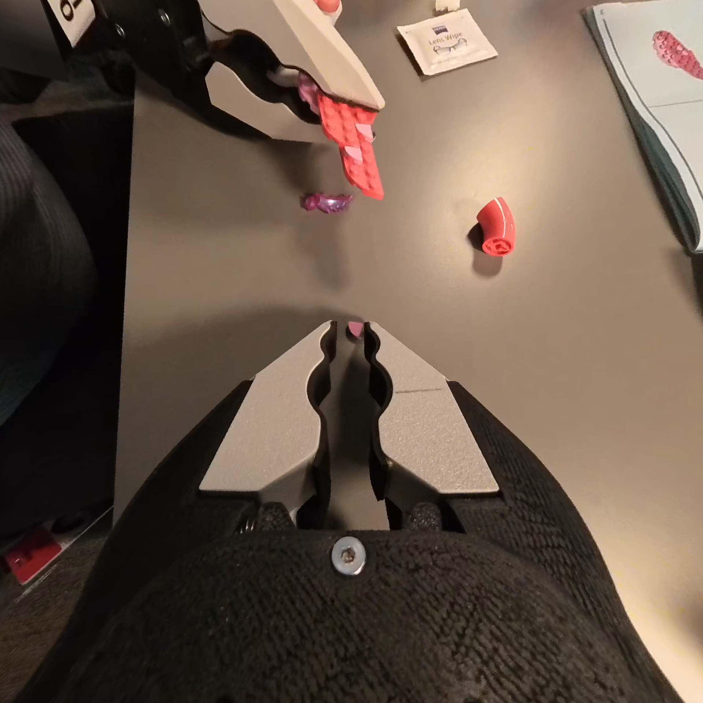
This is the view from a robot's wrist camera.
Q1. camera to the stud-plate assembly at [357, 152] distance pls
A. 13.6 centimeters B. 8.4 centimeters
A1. A.

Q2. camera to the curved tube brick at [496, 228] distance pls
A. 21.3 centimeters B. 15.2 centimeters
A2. B.

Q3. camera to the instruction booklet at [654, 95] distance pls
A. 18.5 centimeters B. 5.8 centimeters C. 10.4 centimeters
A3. A.

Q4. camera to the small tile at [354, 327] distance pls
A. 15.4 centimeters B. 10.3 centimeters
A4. A.

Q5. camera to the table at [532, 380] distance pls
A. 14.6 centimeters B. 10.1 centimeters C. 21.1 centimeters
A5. A.

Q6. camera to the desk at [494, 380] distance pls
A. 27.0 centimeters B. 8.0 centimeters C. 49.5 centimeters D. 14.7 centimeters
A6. D.

